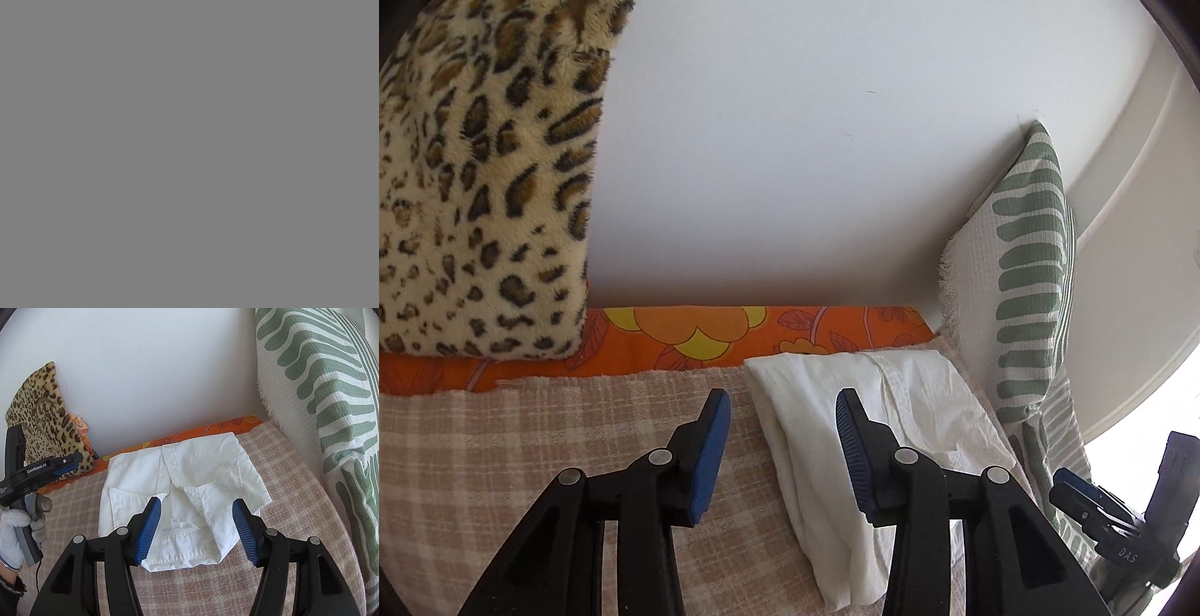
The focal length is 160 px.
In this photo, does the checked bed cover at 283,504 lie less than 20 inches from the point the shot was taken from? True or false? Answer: True.
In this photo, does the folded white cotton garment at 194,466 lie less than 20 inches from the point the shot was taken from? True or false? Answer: True.
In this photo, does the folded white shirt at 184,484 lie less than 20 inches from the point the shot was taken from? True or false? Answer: True.
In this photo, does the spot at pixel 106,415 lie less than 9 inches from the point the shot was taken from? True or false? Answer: False.
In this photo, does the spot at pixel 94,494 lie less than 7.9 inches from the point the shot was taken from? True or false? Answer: False.
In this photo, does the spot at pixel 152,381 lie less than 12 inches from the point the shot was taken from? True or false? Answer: False.
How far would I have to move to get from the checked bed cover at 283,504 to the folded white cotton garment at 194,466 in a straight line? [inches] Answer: 6.6 inches.
